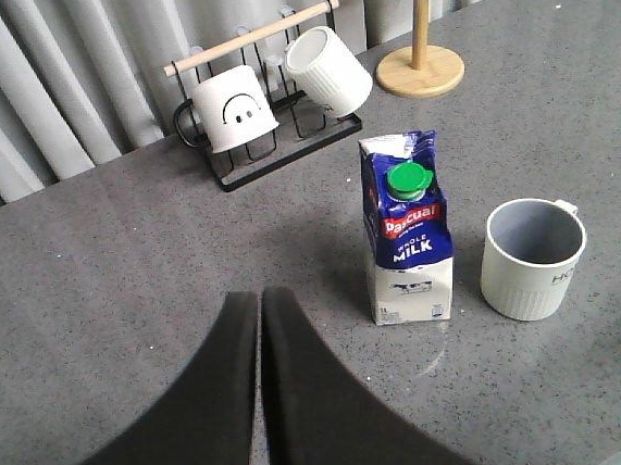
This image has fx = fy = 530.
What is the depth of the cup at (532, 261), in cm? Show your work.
True size ≈ 11.9 cm
Edge pixels: (527, 319), (539, 199)
Size in the image = √((539 − 527)² + (319 − 199)²) = 121 px
Depth = focal length × true size / size in the image = 530 × 11.9 / 121 = 52.1 cm
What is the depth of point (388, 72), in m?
0.86
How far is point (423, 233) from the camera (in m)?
0.46
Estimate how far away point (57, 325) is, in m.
0.64
